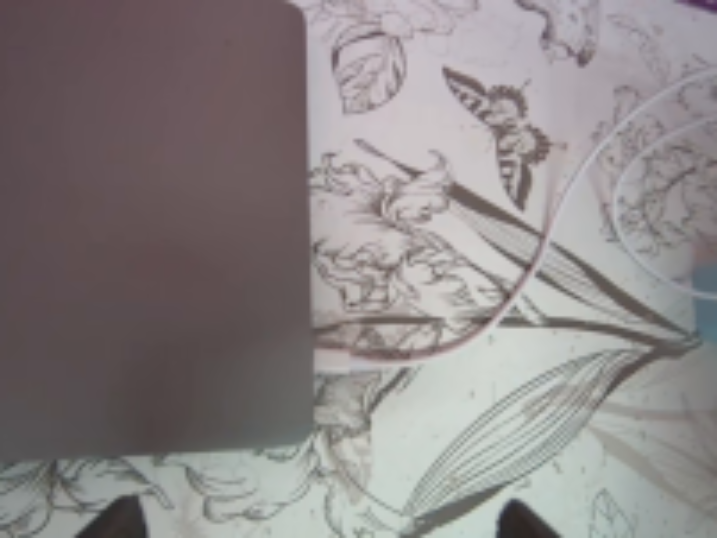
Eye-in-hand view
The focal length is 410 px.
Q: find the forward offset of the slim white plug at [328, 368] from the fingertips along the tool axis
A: 9.4 cm from the fingertips.
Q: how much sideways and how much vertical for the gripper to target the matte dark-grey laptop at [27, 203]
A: 11.8 cm to the left and 4.2 cm up in the end effector's frame.
